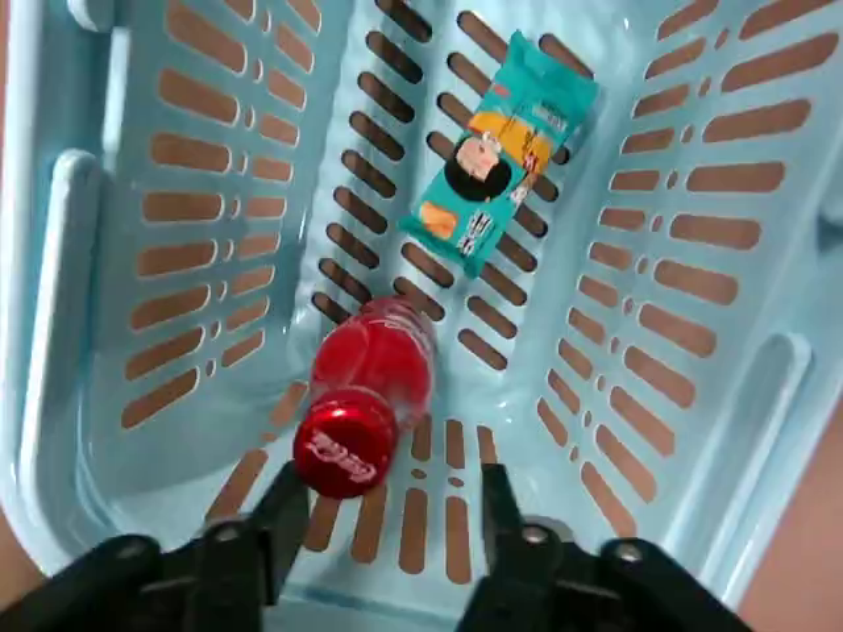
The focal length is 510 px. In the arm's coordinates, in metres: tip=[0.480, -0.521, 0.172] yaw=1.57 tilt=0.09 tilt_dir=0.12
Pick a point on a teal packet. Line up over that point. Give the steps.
Teal packet: pixel (534, 104)
Spot straight below the gripper: (402, 434)
Error right in the picture ≈ 0.064 m
Error up in the picture ≈ 0.136 m
Picture right, in the arm's axes = (cos(yaw), sin(yaw)) = (cos(1.57), sin(1.57)) = (0.001, 1.000)
Picture up, in the arm's axes = (-sin(yaw), cos(yaw)) = (-1.000, 0.001)
Move = error right × picture right + error up × picture up = 0.064 × (0.001, 1.000) + 0.136 × (-1.000, 0.001) = (-0.136, 0.064) m
Target = tip + move = (0.480, -0.521) + (-0.136, 0.064) = (0.344, -0.457) m
Distance to move = √((-0.136)² + 0.064²) = 0.150 m
Lined up to begin with (within 0.02 m)? 0.150 ≥ 0.02, so no
